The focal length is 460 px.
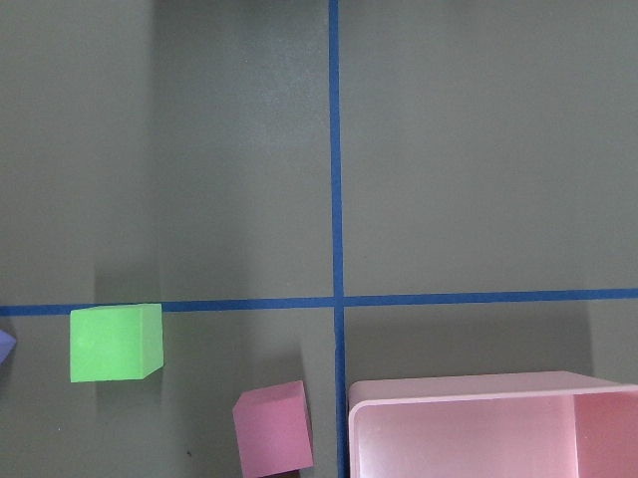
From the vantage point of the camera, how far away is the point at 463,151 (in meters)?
0.470

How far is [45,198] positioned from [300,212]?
0.253 m

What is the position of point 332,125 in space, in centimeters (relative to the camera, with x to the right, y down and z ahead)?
(1.3, -11.4, 46.8)

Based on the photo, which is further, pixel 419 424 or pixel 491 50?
pixel 491 50

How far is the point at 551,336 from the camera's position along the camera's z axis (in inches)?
18.09

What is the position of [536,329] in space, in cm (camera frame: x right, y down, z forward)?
(21.8, 9.2, 46.0)

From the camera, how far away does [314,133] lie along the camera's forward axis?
467mm

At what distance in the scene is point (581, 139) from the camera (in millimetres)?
474

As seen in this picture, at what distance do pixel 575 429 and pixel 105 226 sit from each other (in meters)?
0.505

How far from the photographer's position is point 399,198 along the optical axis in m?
0.465

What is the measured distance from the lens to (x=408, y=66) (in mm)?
475

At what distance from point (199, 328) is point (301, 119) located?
0.232 meters

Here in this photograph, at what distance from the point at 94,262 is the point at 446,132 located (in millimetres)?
375

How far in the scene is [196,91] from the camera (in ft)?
1.531

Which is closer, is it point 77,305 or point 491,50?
point 77,305

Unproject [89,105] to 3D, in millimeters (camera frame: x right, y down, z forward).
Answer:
(-231, -133, 462)

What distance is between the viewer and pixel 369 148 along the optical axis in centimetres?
46.7

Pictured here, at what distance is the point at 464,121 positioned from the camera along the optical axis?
18.59 inches

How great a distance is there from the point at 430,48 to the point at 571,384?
0.345 m

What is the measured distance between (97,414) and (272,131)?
325 millimetres
